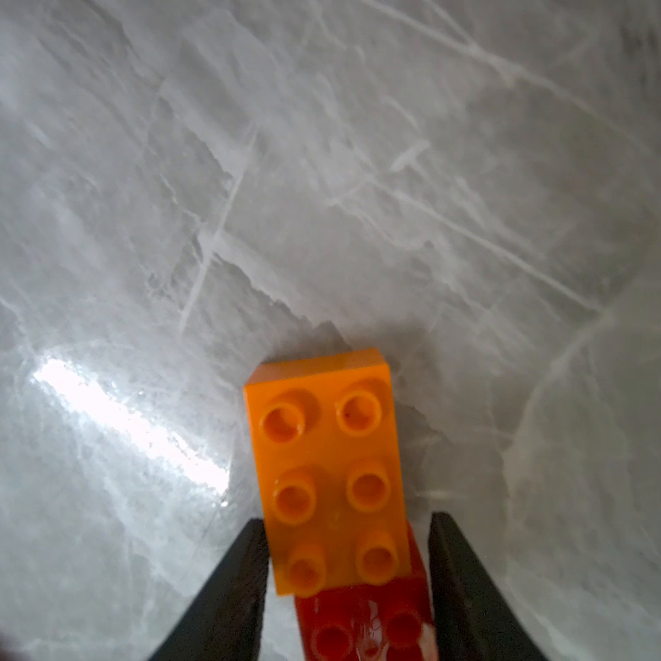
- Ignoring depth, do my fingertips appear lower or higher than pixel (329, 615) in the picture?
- Higher
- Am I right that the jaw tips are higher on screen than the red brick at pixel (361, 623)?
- Yes
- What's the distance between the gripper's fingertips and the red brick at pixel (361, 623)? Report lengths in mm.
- Approx. 17 mm
